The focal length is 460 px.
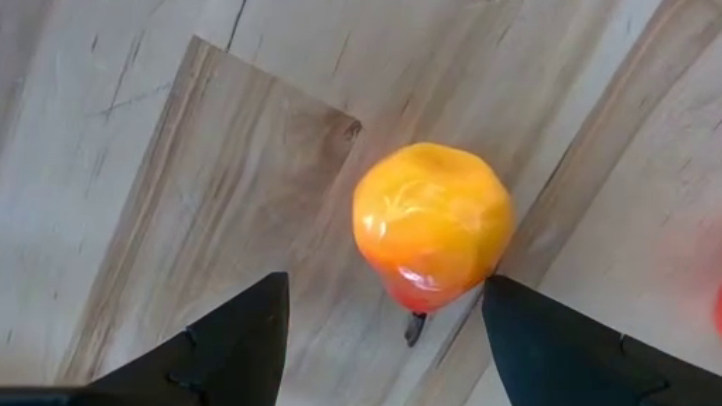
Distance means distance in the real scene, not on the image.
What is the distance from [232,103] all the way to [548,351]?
77 mm

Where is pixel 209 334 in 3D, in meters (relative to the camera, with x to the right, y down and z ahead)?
(-0.024, 0.021, 0.070)

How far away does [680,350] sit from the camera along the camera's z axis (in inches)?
4.48

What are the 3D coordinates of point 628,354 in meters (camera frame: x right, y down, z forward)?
(0.039, 0.022, 0.068)

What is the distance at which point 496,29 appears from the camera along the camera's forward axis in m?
0.096

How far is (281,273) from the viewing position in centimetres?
10.3

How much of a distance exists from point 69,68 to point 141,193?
0.098 feet

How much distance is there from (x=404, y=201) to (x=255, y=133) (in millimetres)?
37

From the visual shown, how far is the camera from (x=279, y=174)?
0.102 meters

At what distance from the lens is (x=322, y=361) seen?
11.2cm

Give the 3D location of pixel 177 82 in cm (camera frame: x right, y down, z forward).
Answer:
(-3.9, -2.6, 9.7)

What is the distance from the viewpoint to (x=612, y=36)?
0.097 meters

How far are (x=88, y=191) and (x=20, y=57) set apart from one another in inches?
1.22

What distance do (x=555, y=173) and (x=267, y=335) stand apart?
0.232ft

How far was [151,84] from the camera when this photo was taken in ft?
0.317

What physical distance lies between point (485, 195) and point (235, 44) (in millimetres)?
60

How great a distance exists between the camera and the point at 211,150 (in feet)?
0.328

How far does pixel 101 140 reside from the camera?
9.9 centimetres
